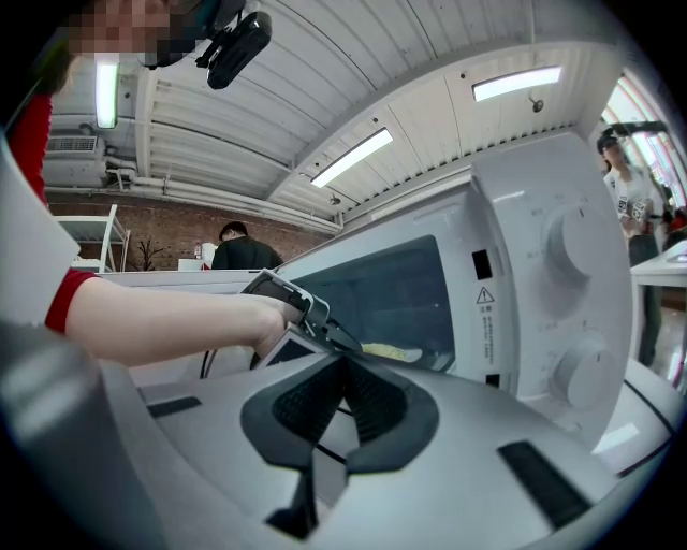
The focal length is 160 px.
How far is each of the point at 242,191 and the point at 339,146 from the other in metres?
1.723

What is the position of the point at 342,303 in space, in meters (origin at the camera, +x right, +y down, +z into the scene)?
(-0.003, 0.080, 0.431)

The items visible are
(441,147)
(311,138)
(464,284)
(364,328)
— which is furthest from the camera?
(441,147)

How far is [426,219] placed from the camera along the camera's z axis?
0.414ft

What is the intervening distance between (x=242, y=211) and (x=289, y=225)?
3.312 feet

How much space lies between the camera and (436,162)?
227.4 cm

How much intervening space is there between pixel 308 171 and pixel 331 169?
63.0 cm

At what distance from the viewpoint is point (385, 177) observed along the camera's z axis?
8.684 feet

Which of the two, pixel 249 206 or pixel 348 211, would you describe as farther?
pixel 348 211

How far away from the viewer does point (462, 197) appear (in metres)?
0.105

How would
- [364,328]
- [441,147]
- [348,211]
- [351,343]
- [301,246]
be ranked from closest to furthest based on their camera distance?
[351,343], [364,328], [441,147], [301,246], [348,211]

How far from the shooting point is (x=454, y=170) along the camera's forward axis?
7.271ft

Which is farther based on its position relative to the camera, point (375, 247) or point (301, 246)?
point (301, 246)

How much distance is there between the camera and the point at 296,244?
3.169 metres

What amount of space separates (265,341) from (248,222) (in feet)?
9.564

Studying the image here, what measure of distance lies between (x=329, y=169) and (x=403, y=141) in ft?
3.808

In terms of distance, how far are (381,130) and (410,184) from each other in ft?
5.597

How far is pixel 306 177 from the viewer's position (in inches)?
92.43

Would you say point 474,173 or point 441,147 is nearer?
point 474,173

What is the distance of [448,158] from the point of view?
215.5 centimetres

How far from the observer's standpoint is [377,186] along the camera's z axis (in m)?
2.890

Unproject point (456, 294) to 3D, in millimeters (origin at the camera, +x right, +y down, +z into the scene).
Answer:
(89, 17, 113)

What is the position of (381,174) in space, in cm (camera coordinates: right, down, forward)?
(66.0, -174.8, 255.4)
